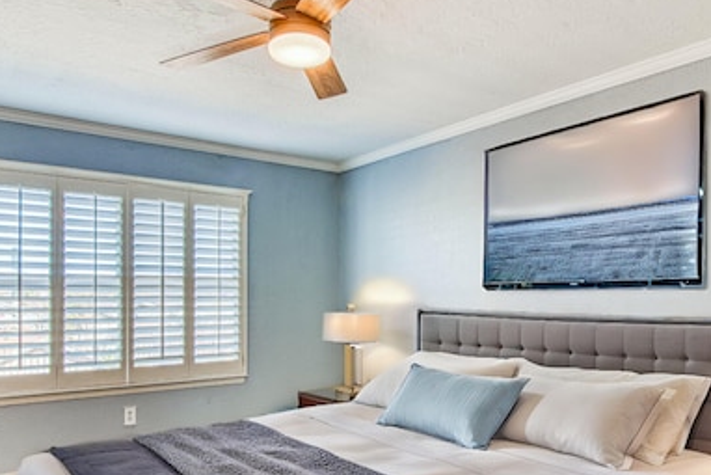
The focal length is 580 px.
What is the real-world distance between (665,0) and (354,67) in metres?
1.52

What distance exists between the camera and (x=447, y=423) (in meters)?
2.70

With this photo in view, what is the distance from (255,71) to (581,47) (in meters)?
1.73

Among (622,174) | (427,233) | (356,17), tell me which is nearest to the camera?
(356,17)

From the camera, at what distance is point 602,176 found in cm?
329

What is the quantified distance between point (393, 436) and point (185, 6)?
7.22 ft

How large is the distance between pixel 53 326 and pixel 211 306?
1.14 m

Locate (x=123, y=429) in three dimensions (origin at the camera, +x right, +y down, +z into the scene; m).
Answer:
(-1.75, 1.46, 4.31)

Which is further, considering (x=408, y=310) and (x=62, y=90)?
(x=408, y=310)

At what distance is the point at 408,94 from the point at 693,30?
155 centimetres

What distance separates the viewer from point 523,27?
2.75 m

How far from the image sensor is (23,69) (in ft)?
11.0

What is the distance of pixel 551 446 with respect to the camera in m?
2.48

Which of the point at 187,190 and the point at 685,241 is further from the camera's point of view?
the point at 187,190

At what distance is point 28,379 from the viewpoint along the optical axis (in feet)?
12.9

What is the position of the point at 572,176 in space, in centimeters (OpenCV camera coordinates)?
(130, -36, 345)

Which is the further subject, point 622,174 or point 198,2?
point 622,174

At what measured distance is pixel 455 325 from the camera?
3985mm

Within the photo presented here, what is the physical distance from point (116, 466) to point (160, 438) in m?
0.39

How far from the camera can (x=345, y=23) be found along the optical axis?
276cm

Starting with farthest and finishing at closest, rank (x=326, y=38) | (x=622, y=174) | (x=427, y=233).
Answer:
(x=427, y=233), (x=622, y=174), (x=326, y=38)

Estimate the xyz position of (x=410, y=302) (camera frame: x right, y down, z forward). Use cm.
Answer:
(45, 53, 459)

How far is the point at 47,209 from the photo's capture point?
4.11 m
